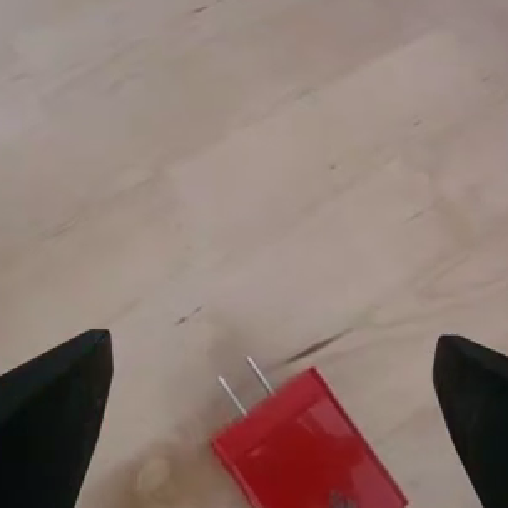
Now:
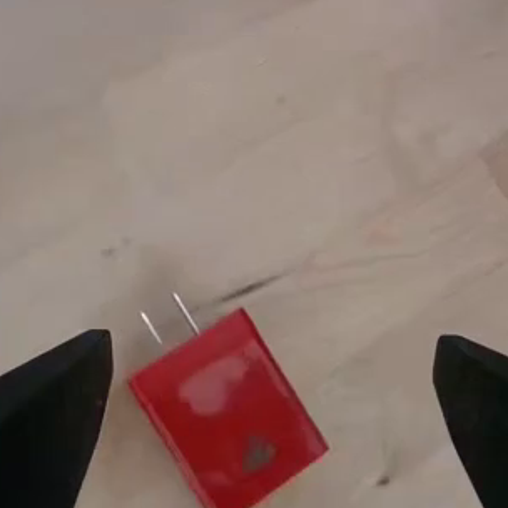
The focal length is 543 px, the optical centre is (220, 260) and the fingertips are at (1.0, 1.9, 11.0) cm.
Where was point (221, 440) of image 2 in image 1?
[301, 495]
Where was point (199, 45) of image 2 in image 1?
[251, 121]
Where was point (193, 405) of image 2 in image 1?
[272, 461]
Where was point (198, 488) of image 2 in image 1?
out of view
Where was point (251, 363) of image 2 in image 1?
[324, 419]
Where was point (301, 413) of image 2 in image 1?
[377, 467]
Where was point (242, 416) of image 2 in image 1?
[319, 471]
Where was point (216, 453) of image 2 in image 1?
[297, 507]
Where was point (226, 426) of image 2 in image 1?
[305, 481]
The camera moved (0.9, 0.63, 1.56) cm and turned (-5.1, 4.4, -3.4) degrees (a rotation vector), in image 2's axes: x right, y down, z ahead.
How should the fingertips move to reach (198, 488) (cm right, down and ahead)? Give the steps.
Match in image 1: out of view, so can't triangulate
Depth by eye ≈ 16.8 cm
Right of the camera = (x - centre x) × depth / focal length = (198 - 220) × 16.8 / 543 = -0.7 cm
Down from the camera = (y - centre y) × depth / focal length = (488 - 260) × 16.8 / 543 = 7.1 cm
Offset = (right, down, depth) - fingertips = (-0.7, 7.1, 16.8) - (1.0, 1.9, 11.0) = (-1.7, 5.2, 5.8) cm
Would closing now pinch that exact spot? no
